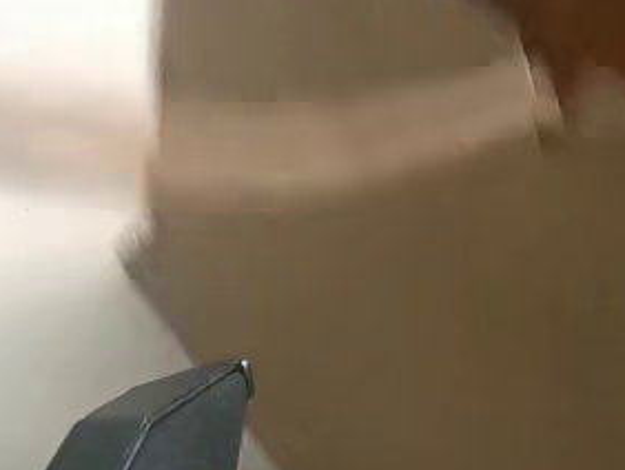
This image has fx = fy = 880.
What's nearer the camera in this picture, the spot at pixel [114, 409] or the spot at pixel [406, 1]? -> The spot at pixel [114, 409]
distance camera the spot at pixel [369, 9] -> 0.137 m
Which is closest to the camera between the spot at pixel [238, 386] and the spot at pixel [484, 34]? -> The spot at pixel [238, 386]
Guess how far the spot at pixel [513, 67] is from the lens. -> 0.118 m
